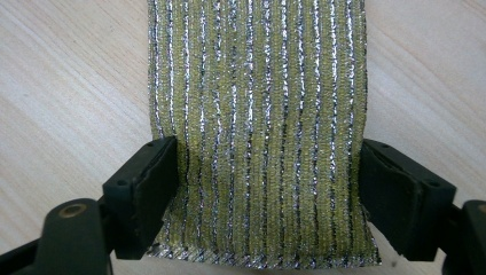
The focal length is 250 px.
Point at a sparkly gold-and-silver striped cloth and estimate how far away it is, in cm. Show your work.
Pixel: (257, 70)
Opposite edges: (154, 134), (361, 133)
Size in pixels = sqrt((361 - 154)^2 + (134 - 133)^2) = 207 px
Actual size ≈ 7.6 cm
Distance = focal length * actual size / size in pixels = 250 * 7.6 / 207 = 9.2 cm
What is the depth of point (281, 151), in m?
0.089
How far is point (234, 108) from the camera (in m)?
0.090
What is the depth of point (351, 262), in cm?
8.7
